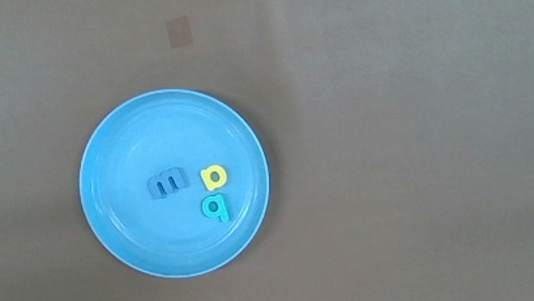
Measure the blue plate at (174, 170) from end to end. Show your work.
Actual size ≈ 19.7 cm
Opposite edges: (78, 183), (268, 183)
Size in pixels = 268 - 78 = 190 px
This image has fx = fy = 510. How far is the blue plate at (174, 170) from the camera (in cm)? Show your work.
Distance from the camera = focal length · actual size / size in pixels = 510 · 19.7 / 190 = 52.9 cm
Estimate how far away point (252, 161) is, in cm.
53.4
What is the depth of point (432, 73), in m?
0.53
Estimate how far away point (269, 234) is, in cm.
55.4
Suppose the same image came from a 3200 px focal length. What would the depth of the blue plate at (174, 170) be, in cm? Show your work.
Distance from the camera = focal length · actual size / size in pixels = 3200 · 19.7 / 190 = 331.8 cm
